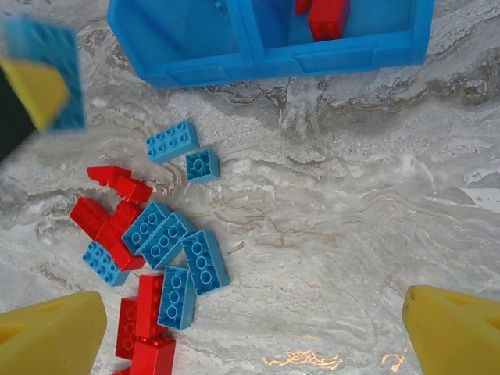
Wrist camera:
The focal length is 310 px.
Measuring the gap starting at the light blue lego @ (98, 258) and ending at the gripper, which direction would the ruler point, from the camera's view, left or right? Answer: right
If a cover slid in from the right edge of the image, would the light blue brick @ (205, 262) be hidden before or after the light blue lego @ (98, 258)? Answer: before
